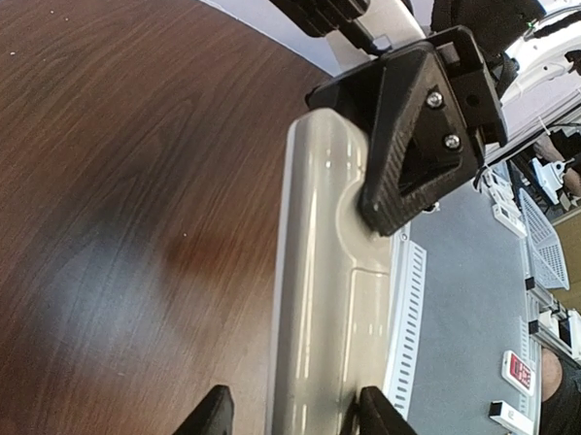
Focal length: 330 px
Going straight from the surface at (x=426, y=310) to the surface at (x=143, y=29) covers 59.3 cm.
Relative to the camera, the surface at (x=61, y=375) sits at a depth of 20.3 cm.
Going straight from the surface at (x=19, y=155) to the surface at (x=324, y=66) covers 52.3 cm.
